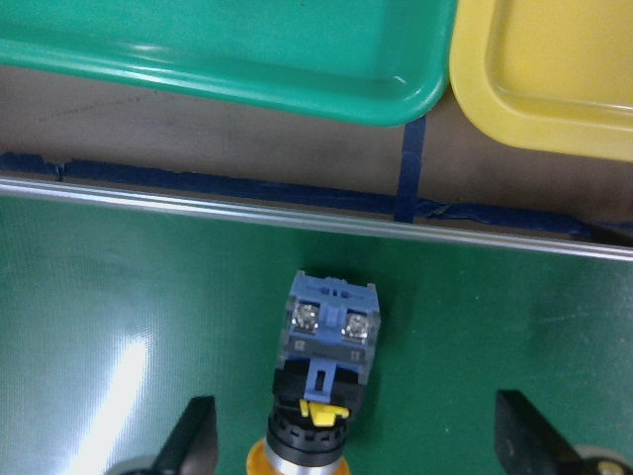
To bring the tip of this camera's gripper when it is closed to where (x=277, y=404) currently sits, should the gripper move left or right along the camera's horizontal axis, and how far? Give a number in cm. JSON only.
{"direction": "left", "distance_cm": 2.5}

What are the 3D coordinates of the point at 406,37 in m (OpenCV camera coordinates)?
(0.039, -0.091, 0.208)

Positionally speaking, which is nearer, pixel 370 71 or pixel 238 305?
pixel 238 305

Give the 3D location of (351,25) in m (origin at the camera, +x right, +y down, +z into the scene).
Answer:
(0.015, -0.098, 0.213)

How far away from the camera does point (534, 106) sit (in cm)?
20.2

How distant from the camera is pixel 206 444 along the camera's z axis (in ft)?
0.440

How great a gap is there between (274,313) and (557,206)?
0.501 ft

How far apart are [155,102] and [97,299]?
10.5 centimetres

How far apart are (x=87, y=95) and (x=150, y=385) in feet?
0.481

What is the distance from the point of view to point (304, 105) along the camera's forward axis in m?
0.199

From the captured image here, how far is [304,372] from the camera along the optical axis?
5.88 inches

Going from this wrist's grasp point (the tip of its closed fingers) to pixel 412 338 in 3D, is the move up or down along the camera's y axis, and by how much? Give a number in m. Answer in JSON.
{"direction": "up", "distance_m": 0.020}

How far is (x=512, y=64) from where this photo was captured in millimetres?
211

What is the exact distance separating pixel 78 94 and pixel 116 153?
34mm

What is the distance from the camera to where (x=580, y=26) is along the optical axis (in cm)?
20.6

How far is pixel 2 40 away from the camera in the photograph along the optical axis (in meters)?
0.203

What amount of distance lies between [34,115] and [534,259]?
0.243 metres

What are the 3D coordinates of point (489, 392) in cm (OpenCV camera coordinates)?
(6.4, 5.8, 17.3)

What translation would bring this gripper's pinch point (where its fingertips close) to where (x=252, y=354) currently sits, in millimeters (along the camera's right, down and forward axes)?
(-37, -13, 16)

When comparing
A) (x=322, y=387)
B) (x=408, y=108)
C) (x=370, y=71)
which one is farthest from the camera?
(x=370, y=71)

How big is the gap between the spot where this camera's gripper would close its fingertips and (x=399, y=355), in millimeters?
26

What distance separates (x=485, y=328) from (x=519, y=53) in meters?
0.129

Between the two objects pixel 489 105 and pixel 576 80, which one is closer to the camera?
pixel 489 105

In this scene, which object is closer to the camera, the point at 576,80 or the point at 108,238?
the point at 108,238

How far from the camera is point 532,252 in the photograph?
0.528 feet

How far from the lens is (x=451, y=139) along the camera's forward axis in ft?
0.734

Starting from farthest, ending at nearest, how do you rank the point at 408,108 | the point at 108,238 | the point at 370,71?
1. the point at 370,71
2. the point at 408,108
3. the point at 108,238
